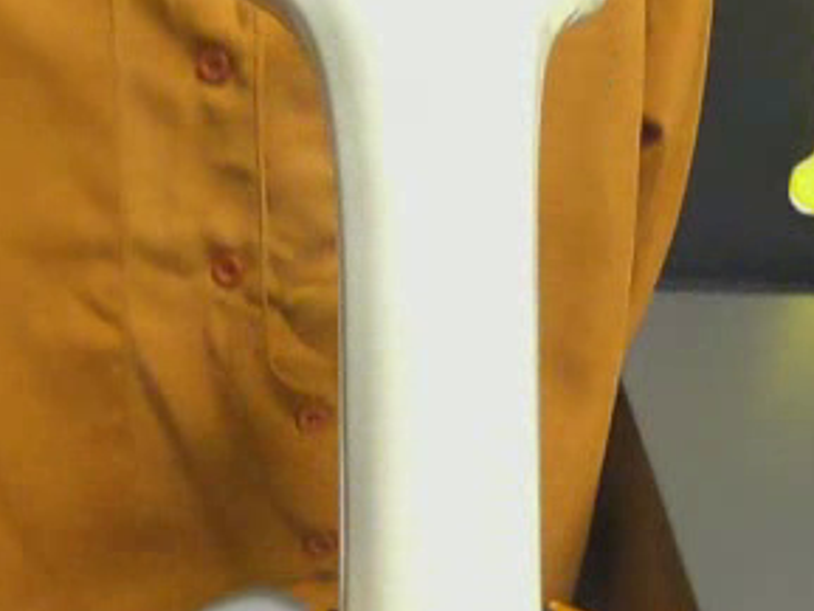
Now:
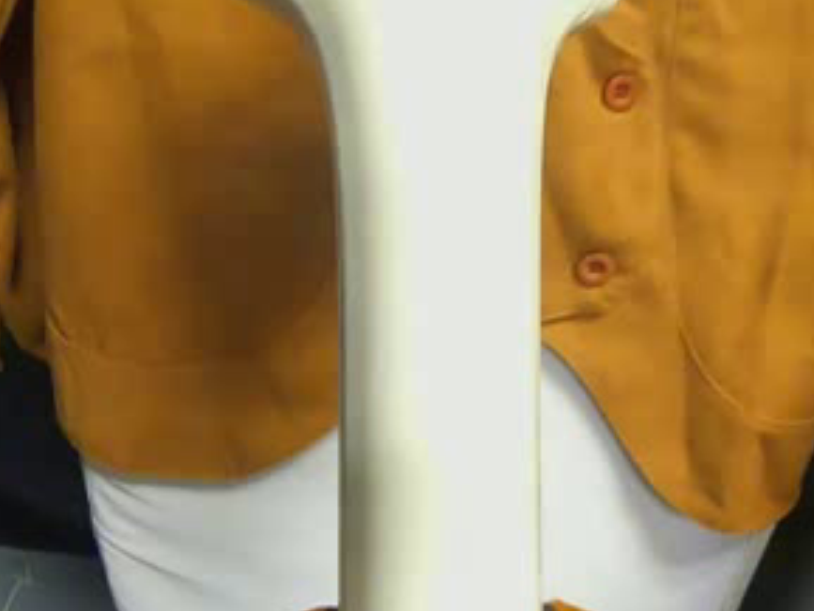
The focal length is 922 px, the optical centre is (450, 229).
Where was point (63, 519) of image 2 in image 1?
out of view
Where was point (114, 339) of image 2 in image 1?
out of view
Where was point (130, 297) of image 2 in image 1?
out of view
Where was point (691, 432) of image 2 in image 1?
out of view
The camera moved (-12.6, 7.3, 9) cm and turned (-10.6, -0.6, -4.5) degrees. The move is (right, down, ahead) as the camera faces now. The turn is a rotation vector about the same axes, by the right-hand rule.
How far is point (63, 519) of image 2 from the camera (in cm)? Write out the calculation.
Same point in image 1: out of view, so can't triangulate
Depth by eye ≈ 110.3 cm
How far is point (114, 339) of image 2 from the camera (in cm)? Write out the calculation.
Same point in image 1: out of view, so can't triangulate
Depth by eye ≈ 36.3 cm
